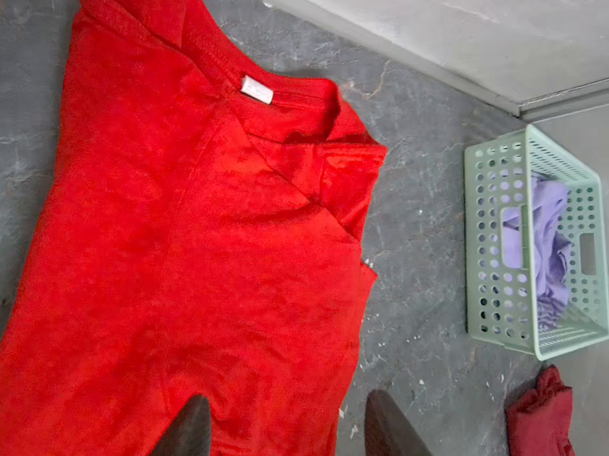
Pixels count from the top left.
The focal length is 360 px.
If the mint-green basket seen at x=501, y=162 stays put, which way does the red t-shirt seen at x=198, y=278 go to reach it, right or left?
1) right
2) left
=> 1)
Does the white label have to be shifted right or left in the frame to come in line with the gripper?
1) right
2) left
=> 1)
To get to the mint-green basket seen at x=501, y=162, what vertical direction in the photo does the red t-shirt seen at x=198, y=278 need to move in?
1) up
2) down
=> 1)
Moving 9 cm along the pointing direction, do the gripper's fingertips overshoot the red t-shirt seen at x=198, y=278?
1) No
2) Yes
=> 1)
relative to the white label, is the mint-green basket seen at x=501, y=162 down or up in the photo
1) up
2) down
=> 2)
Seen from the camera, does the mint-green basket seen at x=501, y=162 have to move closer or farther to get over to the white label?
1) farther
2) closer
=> 2)
